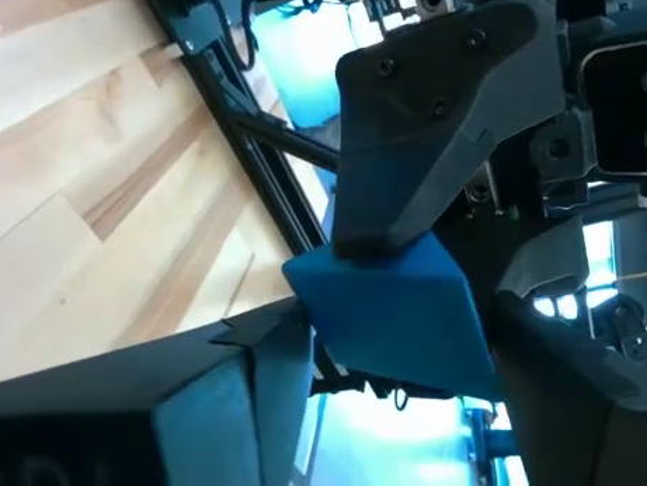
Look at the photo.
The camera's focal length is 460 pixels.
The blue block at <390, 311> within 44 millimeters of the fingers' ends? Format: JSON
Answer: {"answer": true}
